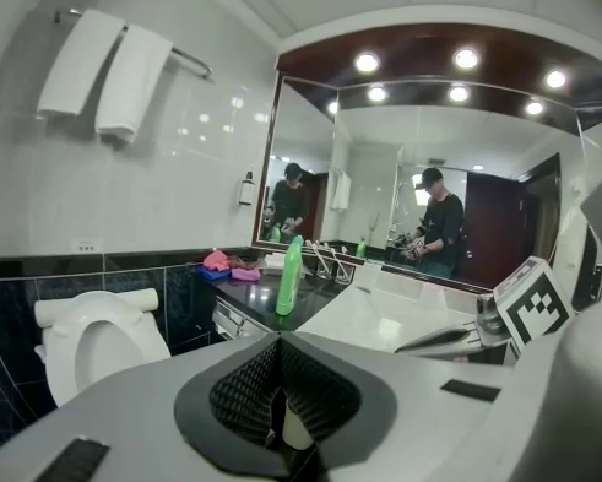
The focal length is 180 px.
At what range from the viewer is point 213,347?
86 mm

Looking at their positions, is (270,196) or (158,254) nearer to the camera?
(158,254)

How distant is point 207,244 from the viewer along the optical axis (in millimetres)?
750

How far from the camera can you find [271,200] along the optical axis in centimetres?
100.3

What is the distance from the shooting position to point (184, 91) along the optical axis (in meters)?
0.493

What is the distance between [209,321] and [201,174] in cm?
61.2

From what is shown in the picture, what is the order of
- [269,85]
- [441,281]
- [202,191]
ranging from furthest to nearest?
[269,85], [441,281], [202,191]

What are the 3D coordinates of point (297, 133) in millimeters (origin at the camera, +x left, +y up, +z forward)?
(10, 634, 997)

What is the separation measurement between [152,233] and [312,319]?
61.5 cm

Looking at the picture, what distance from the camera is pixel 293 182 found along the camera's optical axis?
1038 millimetres

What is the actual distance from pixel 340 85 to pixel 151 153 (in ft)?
3.614

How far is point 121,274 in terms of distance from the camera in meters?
0.453

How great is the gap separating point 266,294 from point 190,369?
599 mm

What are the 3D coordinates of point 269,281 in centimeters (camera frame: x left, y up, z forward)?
(13.5, -17.5, 77.3)

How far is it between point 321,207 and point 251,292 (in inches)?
27.43

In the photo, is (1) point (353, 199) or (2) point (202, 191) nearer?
(2) point (202, 191)

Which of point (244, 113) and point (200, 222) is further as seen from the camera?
point (244, 113)

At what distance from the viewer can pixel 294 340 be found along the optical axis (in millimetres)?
98

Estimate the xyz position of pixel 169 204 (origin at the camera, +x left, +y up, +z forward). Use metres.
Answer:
(0.476, 0.136, 0.569)

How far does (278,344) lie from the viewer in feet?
0.328

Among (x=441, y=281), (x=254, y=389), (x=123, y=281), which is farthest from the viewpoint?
(x=441, y=281)

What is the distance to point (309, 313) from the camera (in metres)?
0.566

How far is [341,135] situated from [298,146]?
33.5 cm
